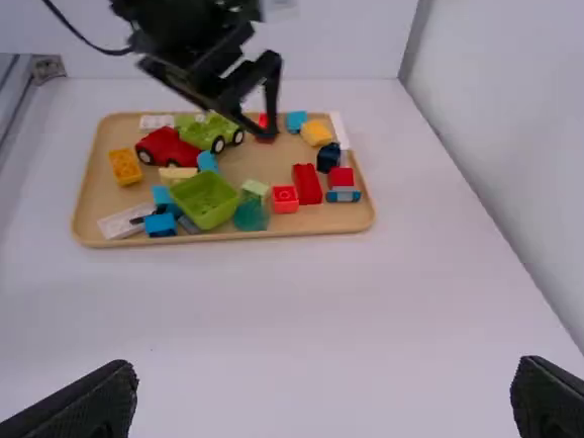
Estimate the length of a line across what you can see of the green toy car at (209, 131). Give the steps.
Actual size ≈ 9.8 cm
Edges: (177, 116), (238, 145)
Apparent size = √((238 − 177)² + (145 − 116)²) = 68 px
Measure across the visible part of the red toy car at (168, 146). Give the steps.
Actual size ≈ 7.8 cm
Edges: (135, 146), (194, 146)
Apparent size = 194 − 135 = 59 px
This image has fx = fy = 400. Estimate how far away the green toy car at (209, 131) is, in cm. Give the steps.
Distance = focal length × actual size / apparent size = 400 × 9.8 / 68 = 57.6 cm
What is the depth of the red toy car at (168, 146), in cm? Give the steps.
Distance = focal length × actual size / apparent size = 400 × 7.8 / 59 = 52.9 cm
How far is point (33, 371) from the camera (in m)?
0.363
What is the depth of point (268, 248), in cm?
49.6
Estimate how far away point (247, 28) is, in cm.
29.8
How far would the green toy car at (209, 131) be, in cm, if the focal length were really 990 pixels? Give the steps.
Distance = focal length × actual size / apparent size = 990 × 9.8 / 68 = 142.7 cm
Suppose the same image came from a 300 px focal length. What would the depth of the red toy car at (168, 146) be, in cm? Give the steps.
Distance = focal length × actual size / apparent size = 300 × 7.8 / 59 = 39.7 cm
